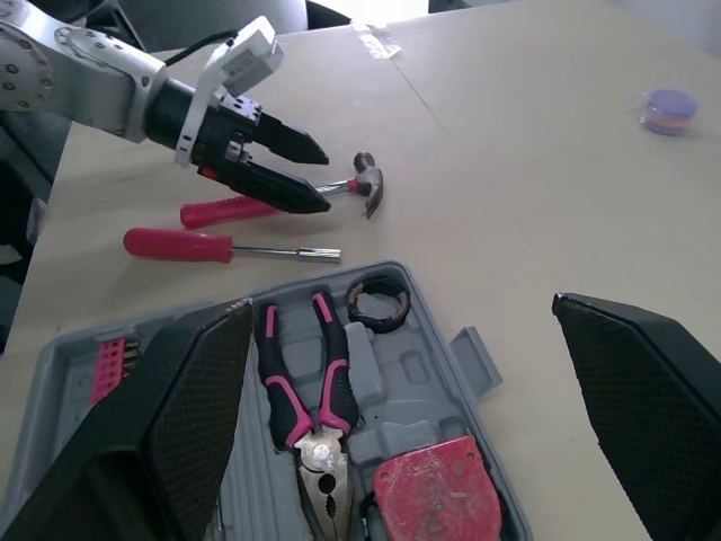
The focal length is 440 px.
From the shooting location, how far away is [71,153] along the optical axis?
0.49 meters

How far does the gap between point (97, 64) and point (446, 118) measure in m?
0.36

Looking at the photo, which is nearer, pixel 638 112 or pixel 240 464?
pixel 240 464

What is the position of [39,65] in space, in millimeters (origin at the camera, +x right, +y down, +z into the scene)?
(-204, -131, 279)

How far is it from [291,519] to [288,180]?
0.766ft

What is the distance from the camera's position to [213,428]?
7.4 centimetres

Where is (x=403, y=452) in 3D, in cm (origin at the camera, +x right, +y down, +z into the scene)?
(2.2, 9.5, 23.1)

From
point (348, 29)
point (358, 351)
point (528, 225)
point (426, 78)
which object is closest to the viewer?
point (358, 351)

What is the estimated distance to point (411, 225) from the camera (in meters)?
0.40

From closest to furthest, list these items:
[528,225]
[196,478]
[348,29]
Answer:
[196,478]
[528,225]
[348,29]

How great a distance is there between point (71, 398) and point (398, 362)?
0.676 ft

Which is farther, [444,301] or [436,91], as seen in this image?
[436,91]

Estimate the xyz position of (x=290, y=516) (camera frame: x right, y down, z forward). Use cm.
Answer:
(-3.5, 11.9, 21.4)

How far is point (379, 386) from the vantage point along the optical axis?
258 mm

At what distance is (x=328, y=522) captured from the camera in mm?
209

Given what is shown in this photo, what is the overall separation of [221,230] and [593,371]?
355 millimetres

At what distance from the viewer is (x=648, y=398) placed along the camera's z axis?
0.07 m

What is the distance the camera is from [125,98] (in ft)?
1.01

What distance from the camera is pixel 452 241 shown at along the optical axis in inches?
14.95

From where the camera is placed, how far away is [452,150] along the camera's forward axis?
0.48 metres

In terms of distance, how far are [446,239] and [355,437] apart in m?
0.20

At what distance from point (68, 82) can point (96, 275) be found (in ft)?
0.51

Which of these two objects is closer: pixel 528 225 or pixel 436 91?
pixel 528 225
